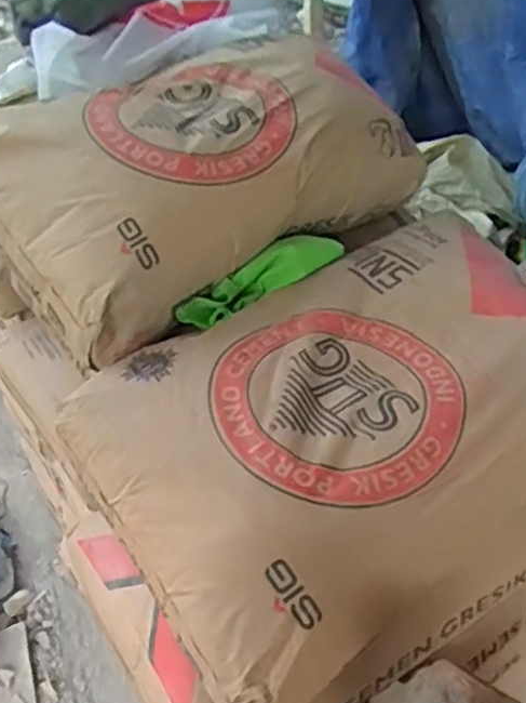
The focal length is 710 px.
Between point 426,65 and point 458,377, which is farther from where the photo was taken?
point 426,65

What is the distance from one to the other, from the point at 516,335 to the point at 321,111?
13.94 inches

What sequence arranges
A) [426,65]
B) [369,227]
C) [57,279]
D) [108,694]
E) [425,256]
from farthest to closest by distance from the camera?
[426,65] > [108,694] > [369,227] > [425,256] > [57,279]

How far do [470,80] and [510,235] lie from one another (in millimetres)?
550

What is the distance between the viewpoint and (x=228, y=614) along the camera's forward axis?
58.3 centimetres

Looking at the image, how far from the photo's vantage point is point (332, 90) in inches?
35.34

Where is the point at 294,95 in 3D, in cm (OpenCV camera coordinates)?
(3.8, -31.1, 89.2)

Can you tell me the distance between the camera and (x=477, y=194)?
225.4 cm

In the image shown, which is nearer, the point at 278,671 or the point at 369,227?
the point at 278,671

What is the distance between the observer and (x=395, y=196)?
1.009 meters

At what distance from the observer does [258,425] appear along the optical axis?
2.187 feet

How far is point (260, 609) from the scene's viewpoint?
1.898 ft

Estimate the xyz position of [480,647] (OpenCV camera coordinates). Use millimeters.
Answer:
(269, 366, 874)

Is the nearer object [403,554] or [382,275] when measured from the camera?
[403,554]

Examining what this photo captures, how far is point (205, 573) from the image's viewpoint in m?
0.608

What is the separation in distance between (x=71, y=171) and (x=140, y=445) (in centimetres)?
32.0

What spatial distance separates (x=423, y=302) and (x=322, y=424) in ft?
0.723

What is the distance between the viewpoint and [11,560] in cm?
152.5

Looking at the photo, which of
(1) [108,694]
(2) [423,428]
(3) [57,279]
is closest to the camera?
(2) [423,428]

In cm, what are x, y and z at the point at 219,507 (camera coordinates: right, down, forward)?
(-3.8, 13.9, 62.6)

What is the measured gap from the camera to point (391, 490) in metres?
0.637

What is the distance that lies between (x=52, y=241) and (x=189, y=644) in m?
0.446

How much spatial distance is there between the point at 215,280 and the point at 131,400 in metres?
0.191
